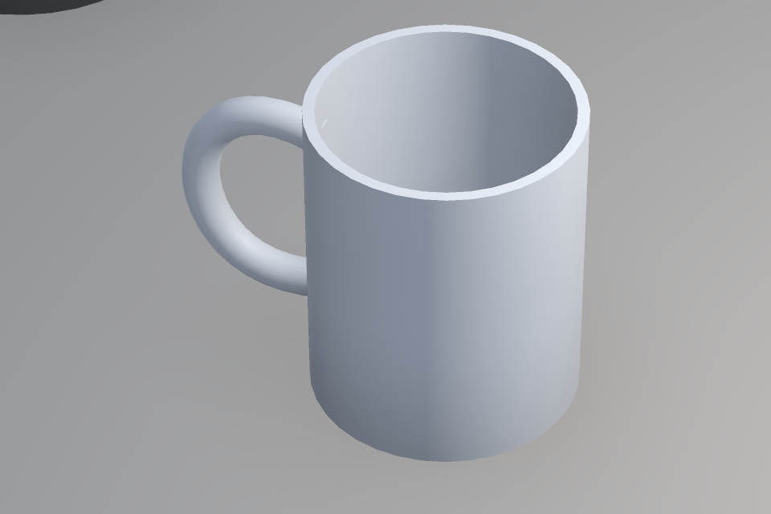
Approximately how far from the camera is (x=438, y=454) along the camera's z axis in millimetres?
827

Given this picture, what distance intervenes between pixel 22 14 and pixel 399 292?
0.230 m

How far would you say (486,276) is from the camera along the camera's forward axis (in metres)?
0.791

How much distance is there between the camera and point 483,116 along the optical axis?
33.10 inches

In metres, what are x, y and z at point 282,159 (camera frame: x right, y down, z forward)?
(-0.029, -0.028, 0.924)

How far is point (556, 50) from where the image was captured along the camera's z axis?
962 mm

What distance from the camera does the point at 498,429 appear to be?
0.825 metres

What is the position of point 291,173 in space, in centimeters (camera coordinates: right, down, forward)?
(-2.6, -2.4, 91.9)

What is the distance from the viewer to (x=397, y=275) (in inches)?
31.16

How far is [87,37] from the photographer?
0.969m

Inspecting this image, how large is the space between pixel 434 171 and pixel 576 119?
0.200 feet

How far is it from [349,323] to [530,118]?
0.072 metres

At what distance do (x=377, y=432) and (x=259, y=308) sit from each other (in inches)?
2.51

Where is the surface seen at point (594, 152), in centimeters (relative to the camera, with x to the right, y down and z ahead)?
(5.9, -2.9, 92.5)

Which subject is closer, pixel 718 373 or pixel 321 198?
pixel 321 198

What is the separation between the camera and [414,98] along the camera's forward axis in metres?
0.838

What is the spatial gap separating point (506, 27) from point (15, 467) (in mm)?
228

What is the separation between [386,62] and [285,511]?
0.382 feet

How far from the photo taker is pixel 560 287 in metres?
0.810
